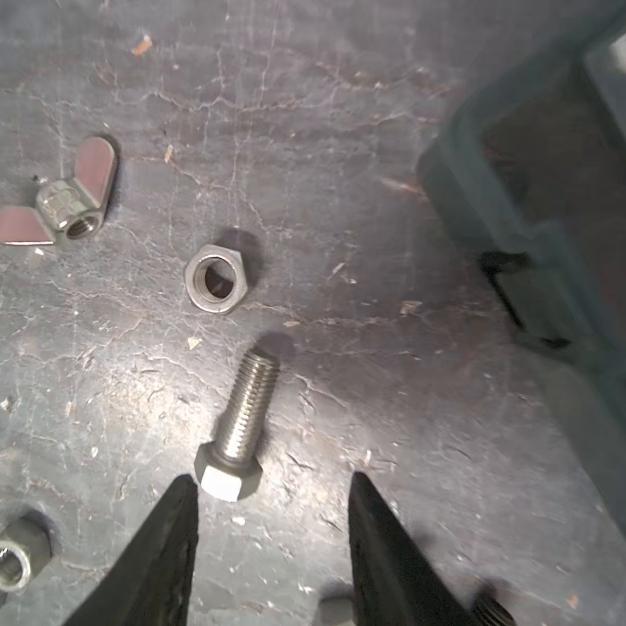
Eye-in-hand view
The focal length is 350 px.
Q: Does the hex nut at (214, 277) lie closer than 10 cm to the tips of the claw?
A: Yes.
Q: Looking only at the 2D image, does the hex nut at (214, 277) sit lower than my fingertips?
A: No.
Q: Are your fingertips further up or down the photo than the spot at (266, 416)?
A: Down.
